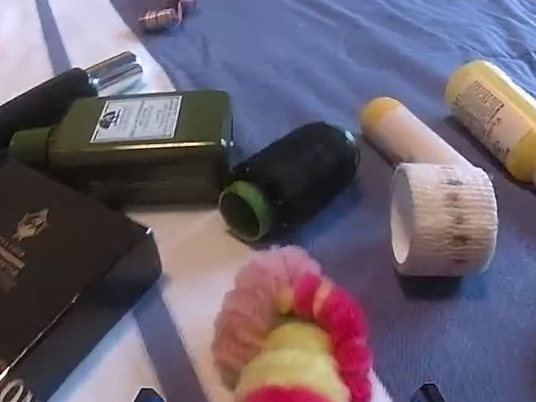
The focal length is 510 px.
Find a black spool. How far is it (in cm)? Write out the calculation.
Position in the image: (292, 178)
Edge pixels: (267, 146), (312, 217)
Apparent size = sqrt((312 - 267)^2 + (217 - 146)^2) = 84 px
Real size ≈ 2.7 cm
Distance from the camera = focal length * real size / apparent size = 510 * 2.7 / 84 = 16.4 cm
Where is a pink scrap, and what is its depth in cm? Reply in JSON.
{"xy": [169, 6], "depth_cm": 27.4}
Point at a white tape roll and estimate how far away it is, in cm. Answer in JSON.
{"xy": [443, 219], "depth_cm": 13.2}
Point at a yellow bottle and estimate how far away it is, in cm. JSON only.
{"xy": [524, 137], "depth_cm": 18.0}
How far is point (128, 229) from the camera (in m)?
0.139
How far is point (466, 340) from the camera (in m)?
0.140
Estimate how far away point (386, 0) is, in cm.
35.1
